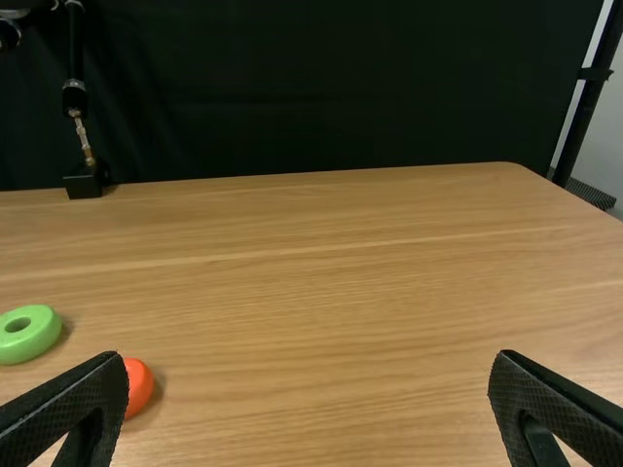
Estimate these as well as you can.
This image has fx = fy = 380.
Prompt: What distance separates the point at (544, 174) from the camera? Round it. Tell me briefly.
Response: Roughly 81 cm from the viewpoint.

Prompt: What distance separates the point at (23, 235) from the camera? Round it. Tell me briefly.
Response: Roughly 46 cm from the viewpoint.

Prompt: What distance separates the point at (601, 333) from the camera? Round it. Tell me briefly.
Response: Roughly 31 cm from the viewpoint.

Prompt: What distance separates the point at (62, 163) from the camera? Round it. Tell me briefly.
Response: Roughly 66 cm from the viewpoint.

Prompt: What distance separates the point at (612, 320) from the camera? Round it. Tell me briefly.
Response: Roughly 32 cm from the viewpoint.

